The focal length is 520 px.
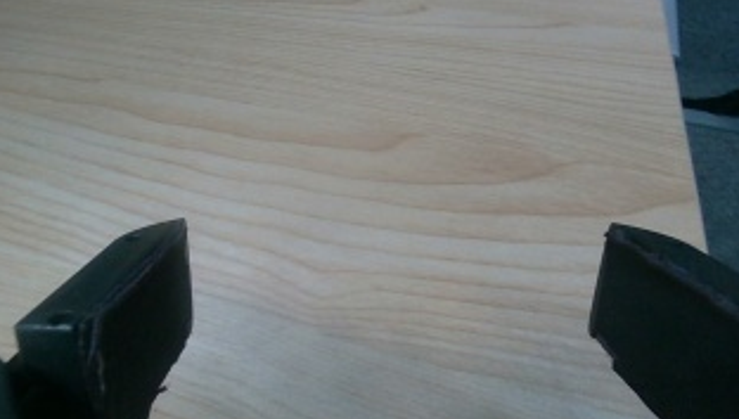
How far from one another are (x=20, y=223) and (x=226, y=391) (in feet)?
0.306

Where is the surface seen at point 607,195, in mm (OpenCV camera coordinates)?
(75, -4, 167)

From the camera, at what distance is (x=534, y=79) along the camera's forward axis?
0.211 m

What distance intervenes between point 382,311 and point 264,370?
0.112 ft

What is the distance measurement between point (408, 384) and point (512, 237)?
0.056 m

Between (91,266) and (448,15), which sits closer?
(91,266)

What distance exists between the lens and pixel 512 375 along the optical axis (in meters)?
0.125

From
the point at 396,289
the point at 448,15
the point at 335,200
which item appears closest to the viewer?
the point at 396,289

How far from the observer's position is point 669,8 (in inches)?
56.83

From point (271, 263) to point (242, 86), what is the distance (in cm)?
9.2

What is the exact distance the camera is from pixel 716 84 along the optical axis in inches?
49.10

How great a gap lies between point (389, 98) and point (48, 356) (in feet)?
0.534

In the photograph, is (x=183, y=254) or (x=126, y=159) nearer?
(x=183, y=254)

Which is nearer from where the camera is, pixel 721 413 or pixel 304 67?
pixel 721 413

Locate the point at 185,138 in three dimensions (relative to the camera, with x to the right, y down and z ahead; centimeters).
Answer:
(-6.7, -2.6, 18.6)

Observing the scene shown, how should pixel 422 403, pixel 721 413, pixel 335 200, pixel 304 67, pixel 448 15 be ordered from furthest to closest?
pixel 448 15, pixel 304 67, pixel 335 200, pixel 422 403, pixel 721 413

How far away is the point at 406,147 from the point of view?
0.596ft

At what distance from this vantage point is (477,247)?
5.97 inches

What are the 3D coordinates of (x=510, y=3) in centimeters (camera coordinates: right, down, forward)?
(6.8, -9.9, 25.5)

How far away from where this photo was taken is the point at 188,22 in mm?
245

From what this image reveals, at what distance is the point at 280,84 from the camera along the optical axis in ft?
0.686

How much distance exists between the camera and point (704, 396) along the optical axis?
0.237 feet

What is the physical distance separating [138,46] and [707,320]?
236 mm
